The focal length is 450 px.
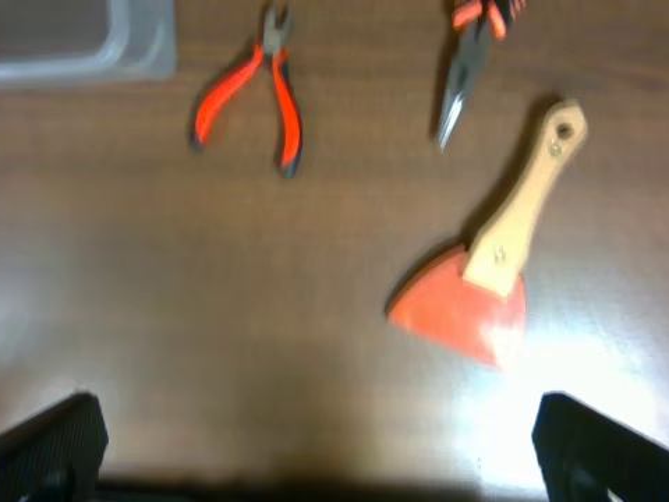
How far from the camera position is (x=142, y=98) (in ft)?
1.04

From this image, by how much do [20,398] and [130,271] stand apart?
6.26 inches

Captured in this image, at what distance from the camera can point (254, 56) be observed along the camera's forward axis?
11.71 inches

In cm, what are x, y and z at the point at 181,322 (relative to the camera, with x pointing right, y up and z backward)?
(-12.0, -5.6, -35.0)

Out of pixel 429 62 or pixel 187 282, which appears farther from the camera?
pixel 187 282

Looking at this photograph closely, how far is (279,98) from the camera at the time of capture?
11.93 inches

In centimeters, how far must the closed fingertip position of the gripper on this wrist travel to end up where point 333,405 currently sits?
27.8

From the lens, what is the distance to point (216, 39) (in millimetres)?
306

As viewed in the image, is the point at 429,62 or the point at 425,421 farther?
the point at 425,421

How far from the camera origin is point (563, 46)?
0.30 m

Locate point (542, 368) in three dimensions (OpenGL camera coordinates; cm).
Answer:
(15.5, -8.8, -34.3)

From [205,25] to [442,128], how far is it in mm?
177

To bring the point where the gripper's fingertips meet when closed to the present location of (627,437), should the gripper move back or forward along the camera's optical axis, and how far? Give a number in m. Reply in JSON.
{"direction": "back", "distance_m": 0.022}

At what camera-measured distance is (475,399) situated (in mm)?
351

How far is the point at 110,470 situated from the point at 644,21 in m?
0.52

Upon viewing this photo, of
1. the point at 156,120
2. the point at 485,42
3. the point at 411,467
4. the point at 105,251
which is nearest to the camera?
the point at 485,42

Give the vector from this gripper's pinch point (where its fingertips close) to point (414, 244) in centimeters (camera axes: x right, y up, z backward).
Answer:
(6.2, 3.9, -23.4)

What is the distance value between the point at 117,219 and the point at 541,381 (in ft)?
1.12

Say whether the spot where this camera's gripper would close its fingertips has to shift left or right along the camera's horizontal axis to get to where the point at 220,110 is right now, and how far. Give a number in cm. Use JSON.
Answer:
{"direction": "left", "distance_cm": 7.6}

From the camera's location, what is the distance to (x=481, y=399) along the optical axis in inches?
13.82

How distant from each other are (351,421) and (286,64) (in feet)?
0.89

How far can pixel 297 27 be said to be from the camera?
0.993 ft

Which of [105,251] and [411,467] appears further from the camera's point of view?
[411,467]

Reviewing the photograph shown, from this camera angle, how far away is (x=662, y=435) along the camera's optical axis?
1.146ft

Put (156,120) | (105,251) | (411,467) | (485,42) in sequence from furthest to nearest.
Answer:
(411,467), (105,251), (156,120), (485,42)

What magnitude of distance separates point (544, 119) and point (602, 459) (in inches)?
10.72

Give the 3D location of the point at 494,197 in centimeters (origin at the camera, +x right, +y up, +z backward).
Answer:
(11.1, 3.7, -31.9)
